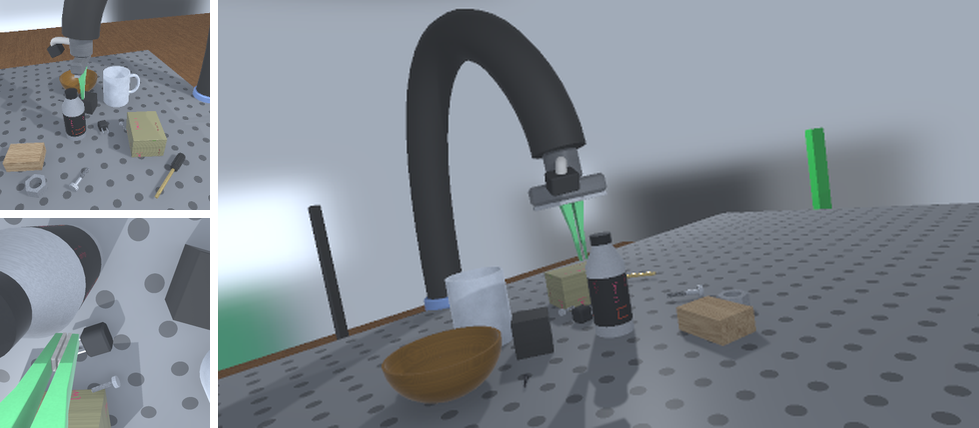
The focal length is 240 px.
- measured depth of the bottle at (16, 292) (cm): 8.0
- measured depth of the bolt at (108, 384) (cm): 24.0
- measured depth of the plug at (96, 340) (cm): 20.4
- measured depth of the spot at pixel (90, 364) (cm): 24.2
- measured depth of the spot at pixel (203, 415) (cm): 25.2
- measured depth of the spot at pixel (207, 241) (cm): 18.3
